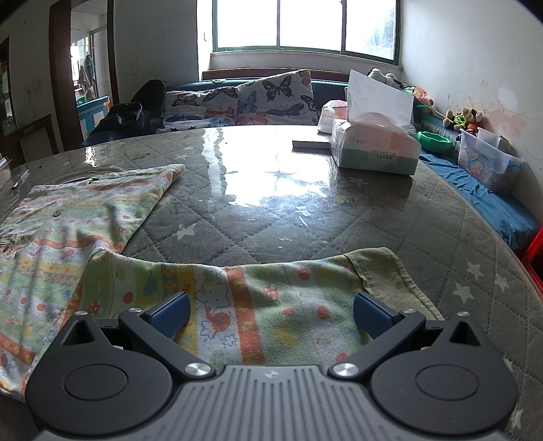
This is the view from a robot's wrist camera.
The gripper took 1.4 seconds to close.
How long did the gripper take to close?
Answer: The gripper took 1.4 seconds to close.
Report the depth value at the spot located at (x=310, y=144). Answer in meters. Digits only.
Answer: 0.407
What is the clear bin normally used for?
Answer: It is normally used for storing things.
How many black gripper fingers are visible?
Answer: There are two black gripper fingers.
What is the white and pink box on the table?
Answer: It looks like a tissue box.
